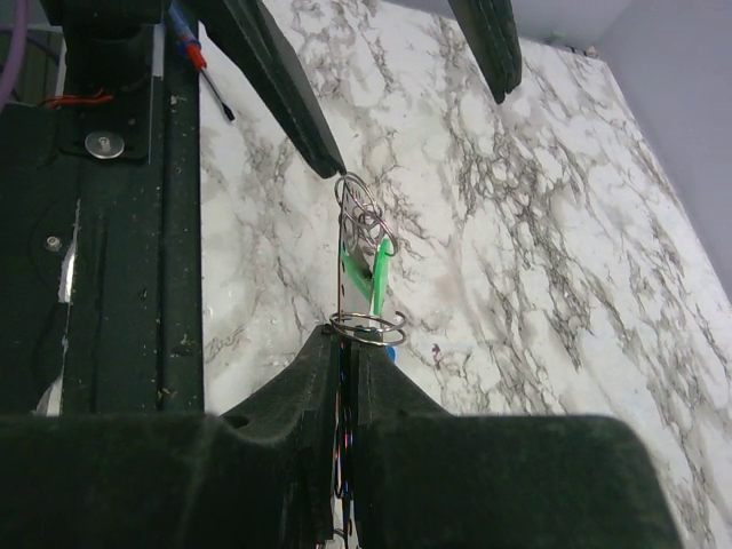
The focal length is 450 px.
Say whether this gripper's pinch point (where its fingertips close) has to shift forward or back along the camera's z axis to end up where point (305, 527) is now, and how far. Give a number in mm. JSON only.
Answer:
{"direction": "back", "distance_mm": 76}

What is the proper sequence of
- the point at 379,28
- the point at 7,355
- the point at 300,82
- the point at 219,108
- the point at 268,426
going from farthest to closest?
the point at 379,28 → the point at 219,108 → the point at 7,355 → the point at 300,82 → the point at 268,426

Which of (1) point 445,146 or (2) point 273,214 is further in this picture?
(1) point 445,146

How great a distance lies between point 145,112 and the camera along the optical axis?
16.47 inches

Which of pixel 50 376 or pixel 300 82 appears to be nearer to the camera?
pixel 300 82

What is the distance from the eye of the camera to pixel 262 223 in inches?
16.49

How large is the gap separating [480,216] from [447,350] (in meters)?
0.179

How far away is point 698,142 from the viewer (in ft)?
2.259

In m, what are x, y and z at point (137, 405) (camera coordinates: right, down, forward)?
(-0.168, 0.092, 0.322)

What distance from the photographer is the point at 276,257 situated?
409 millimetres

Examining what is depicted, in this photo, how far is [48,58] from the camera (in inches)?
16.29

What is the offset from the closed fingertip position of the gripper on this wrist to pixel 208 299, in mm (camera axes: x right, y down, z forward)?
(-128, -2, 223)

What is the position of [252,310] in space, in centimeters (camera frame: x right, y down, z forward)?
(-9.9, 2.8, 38.0)

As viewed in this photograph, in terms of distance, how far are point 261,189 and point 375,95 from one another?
0.698 feet

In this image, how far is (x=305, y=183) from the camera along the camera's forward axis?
0.456 m

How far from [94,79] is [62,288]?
19.8 centimetres

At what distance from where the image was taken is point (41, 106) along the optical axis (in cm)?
38.6

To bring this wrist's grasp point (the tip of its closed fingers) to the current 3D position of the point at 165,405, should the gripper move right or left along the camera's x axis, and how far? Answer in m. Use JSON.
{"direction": "left", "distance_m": 0.145}

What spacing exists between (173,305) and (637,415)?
19.07 inches

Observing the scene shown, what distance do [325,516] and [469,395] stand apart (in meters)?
0.347

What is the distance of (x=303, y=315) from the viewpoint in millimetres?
395

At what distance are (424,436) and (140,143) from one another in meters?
0.448

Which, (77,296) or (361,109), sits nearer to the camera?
(77,296)

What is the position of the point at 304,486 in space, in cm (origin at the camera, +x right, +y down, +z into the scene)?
(-1.1, 3.4, 7.2)

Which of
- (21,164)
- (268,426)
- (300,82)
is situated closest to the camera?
(268,426)

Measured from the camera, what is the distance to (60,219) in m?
0.353

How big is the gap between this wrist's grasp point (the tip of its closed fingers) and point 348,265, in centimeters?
3.1
